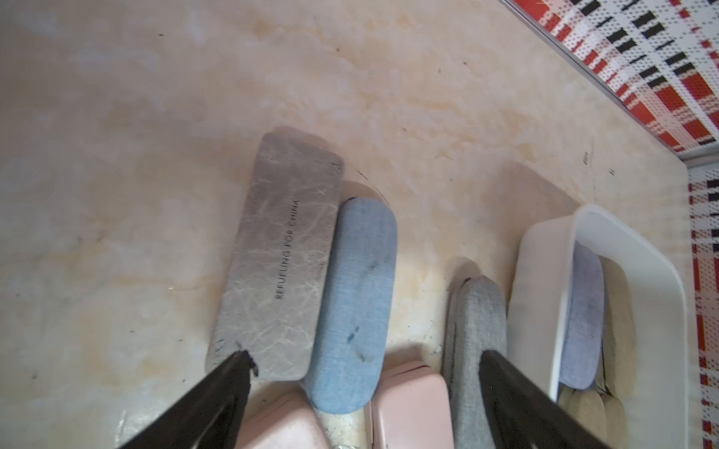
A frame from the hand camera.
How far is the loose blue case at pixel 354,303 to the flat grey case at pixel 276,252? Answer: About 67 mm, straight-line.
Which one is closer to the lens, the loose blue case at pixel 354,303 or the spot at 487,289, in this image? Answer: The loose blue case at pixel 354,303, by the look of it.
What's the camera's distance to the flat grey case at pixel 276,252? Answer: Estimated at 174 mm.
How much farther from the viewer is the spot at 489,145 than the spot at 221,234? Answer: That's about 128 mm.
Looking at this photo, what's the depth of the spot at 592,58? Answer: I'd say 465 mm.
Looking at this photo, what's the depth of the spot at 314,294? Answer: Its depth is about 182 mm.
